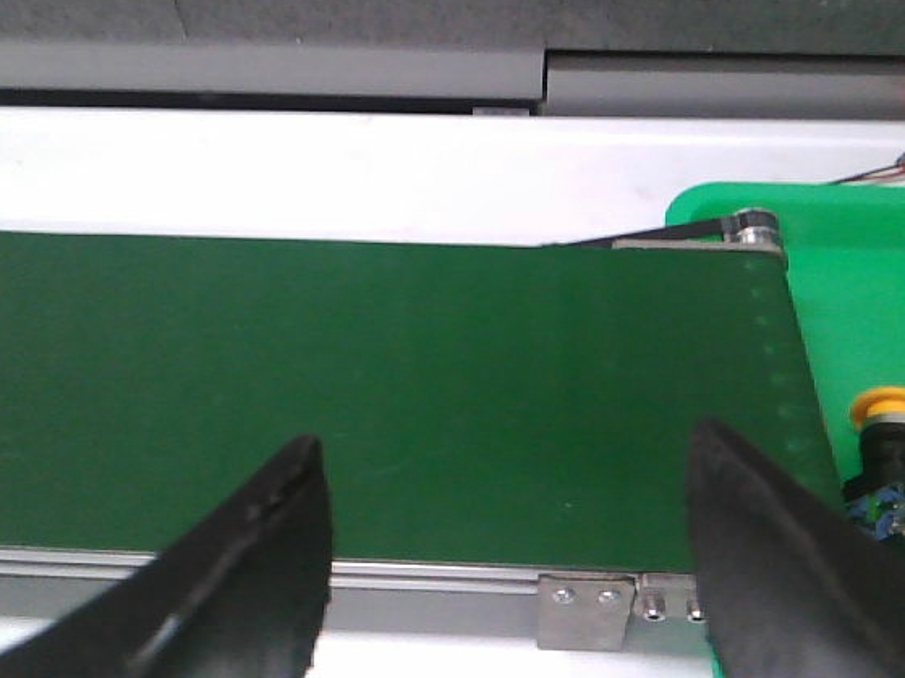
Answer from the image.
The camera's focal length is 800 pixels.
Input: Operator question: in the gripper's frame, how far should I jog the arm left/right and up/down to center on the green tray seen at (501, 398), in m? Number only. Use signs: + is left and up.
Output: [0.003, -0.086]
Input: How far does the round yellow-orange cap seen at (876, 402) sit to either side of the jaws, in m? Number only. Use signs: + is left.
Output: -0.163
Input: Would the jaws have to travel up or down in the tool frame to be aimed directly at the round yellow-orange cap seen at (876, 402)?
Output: down
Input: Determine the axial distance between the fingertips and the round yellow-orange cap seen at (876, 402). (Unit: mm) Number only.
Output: 217
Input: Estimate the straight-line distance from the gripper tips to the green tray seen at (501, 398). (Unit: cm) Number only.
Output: 19.8
